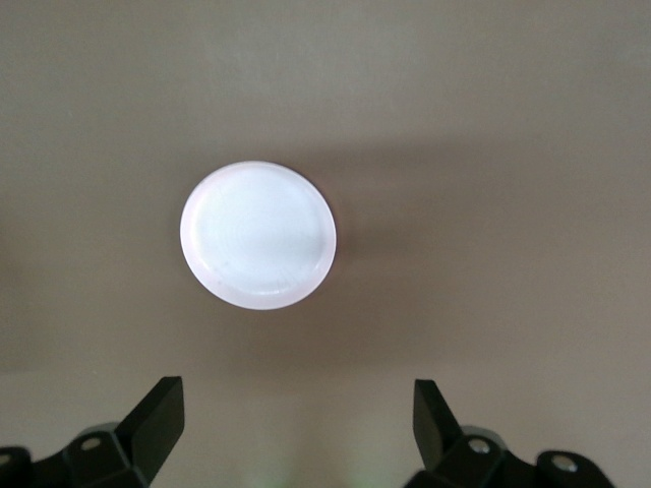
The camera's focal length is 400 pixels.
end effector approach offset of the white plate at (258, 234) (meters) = 0.326
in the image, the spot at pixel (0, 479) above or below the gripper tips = below
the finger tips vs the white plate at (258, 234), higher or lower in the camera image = lower
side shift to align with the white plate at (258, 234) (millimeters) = left 71
